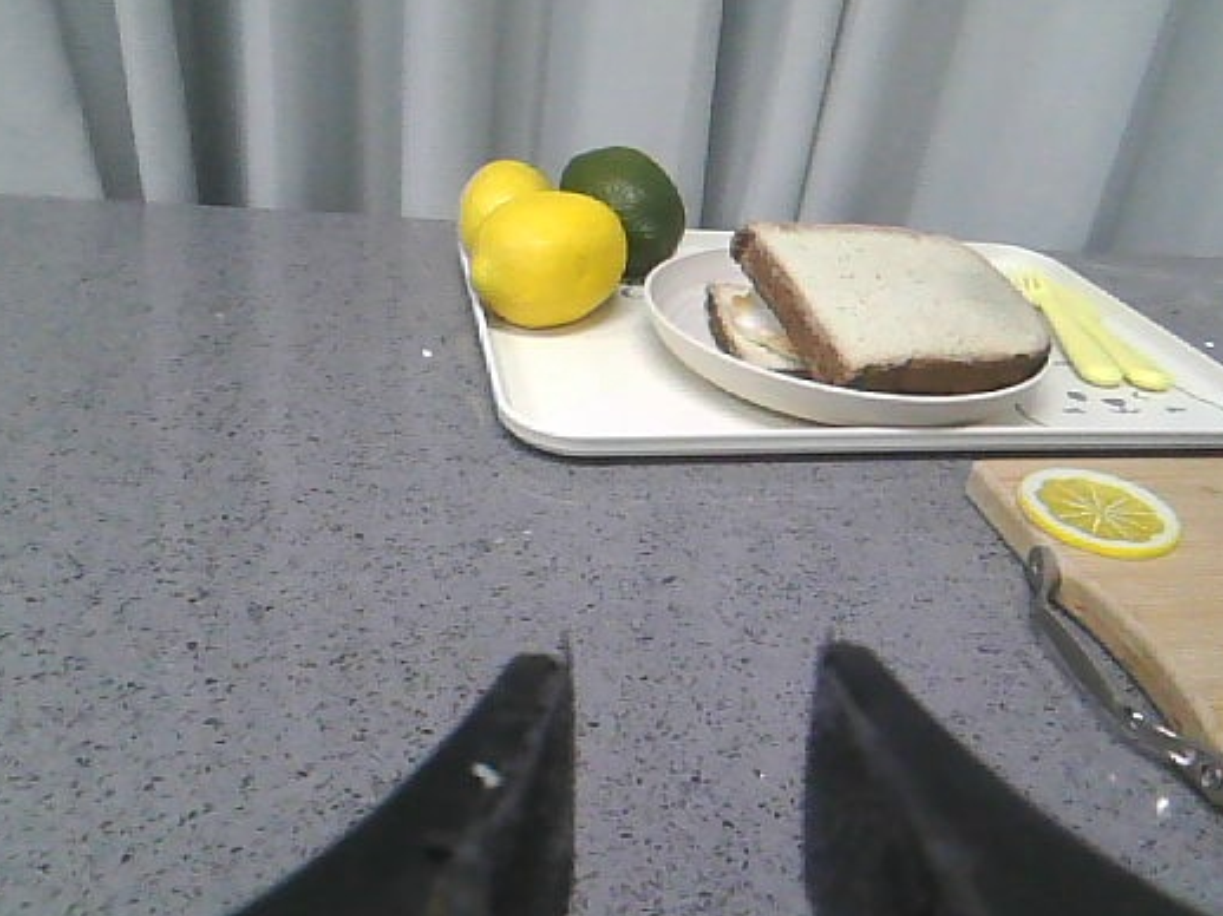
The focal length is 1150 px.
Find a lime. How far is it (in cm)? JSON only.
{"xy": [619, 175], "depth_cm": 60.7}
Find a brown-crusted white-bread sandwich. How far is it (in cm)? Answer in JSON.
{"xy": [881, 305], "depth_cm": 51.0}
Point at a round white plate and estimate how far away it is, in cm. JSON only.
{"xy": [676, 286], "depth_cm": 59.7}
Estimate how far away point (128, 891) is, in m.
0.26
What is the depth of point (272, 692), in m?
0.32
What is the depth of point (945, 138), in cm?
80.1
